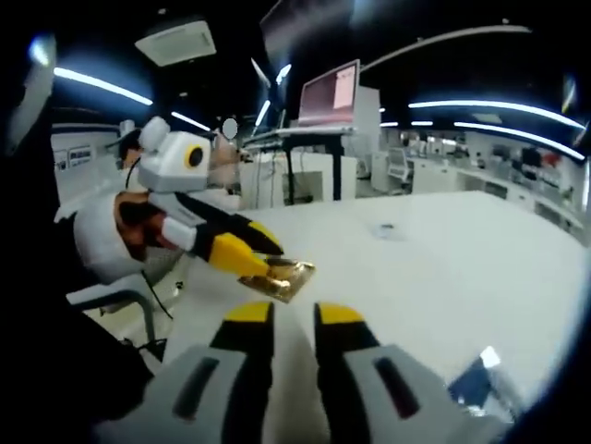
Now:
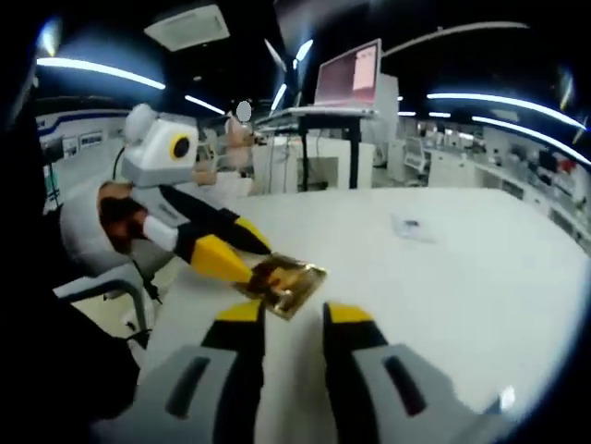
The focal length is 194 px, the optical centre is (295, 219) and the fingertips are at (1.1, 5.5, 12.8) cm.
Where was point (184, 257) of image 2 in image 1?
[202, 255]
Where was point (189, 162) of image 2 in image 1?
[202, 171]
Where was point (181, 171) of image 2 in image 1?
[195, 180]
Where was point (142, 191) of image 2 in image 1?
[160, 195]
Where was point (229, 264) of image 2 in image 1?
[247, 258]
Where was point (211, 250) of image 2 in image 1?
[231, 245]
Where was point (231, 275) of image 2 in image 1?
[248, 269]
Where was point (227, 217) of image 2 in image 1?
[241, 221]
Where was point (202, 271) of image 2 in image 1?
[220, 267]
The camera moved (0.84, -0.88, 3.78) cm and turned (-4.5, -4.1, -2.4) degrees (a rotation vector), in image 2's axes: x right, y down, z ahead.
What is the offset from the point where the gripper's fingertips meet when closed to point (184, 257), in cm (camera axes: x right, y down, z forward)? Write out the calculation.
Same point in image 1: (202, 255)
Lens distortion: too large to triangulate
Depth ≈ 13.5 cm
Right of the camera ≈ -8.9 cm
Down from the camera ≈ 3.1 cm
Offset = (right, down, depth) - fingertips = (-8.9, 3.1, 13.5) - (1.1, 5.5, 12.8) = (-10.0, -2.4, 0.7) cm
If I closed now, would that point be between the fingertips? no
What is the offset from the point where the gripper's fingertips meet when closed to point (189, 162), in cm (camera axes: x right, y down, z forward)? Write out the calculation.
Same point in image 1: (202, 171)
Lens distortion: too large to triangulate
Depth ≈ 17.8 cm
Right of the camera ≈ -11.2 cm
Down from the camera ≈ -6.1 cm
Offset = (right, down, depth) - fingertips = (-11.2, -6.1, 17.8) - (1.1, 5.5, 12.8) = (-12.3, -11.6, 5.0) cm
If I closed now, would that point be between the fingertips? no
